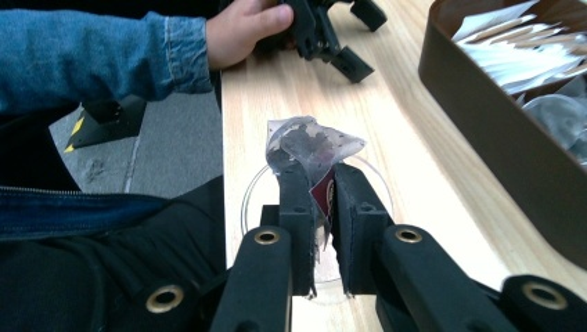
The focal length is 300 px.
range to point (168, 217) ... 37.1 cm
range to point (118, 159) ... 122.5 cm
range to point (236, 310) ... 4.9 cm
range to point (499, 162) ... 22.1 cm
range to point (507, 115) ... 19.9 cm
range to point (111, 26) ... 29.9 cm
